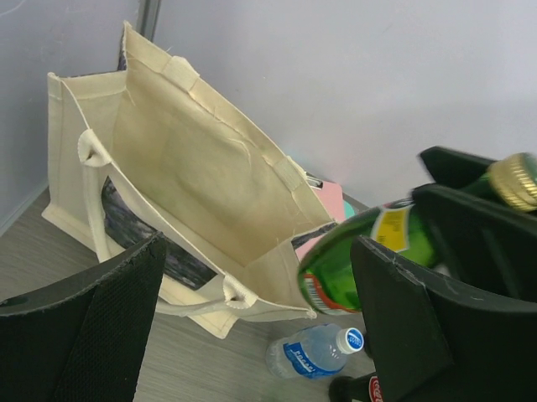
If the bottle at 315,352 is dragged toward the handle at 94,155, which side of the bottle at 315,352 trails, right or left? right
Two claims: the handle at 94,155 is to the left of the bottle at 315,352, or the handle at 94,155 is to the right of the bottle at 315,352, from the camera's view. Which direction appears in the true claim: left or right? left
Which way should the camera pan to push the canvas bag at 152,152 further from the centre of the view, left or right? right
